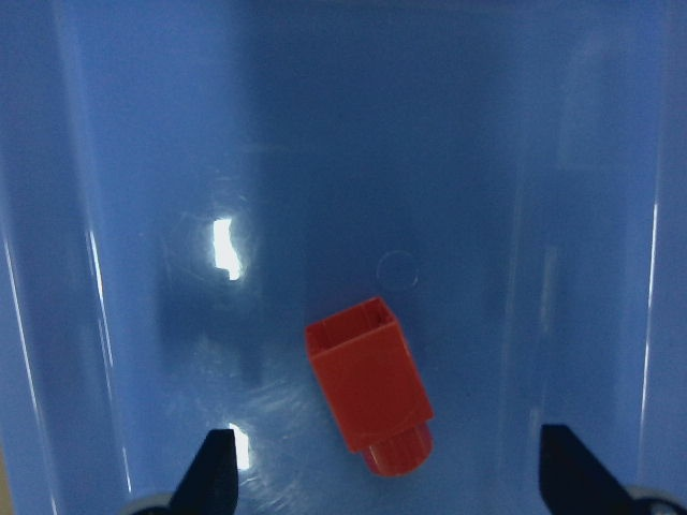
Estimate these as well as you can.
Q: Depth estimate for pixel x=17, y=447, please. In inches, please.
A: 6.2 inches.
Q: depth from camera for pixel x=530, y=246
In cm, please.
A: Estimated at 18.5 centimeters.
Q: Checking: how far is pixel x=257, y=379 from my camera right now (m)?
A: 0.180 meters, roughly.
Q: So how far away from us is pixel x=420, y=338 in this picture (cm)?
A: Looks like 18.6 centimeters.
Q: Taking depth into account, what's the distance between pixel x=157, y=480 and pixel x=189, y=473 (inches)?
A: roughly 3.0 inches
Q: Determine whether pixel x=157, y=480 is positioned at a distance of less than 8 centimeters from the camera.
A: no
